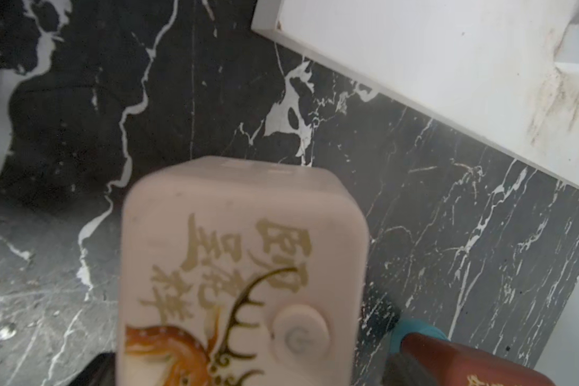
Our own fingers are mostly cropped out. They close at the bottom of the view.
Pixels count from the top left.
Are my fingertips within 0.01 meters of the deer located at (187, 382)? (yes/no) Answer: no
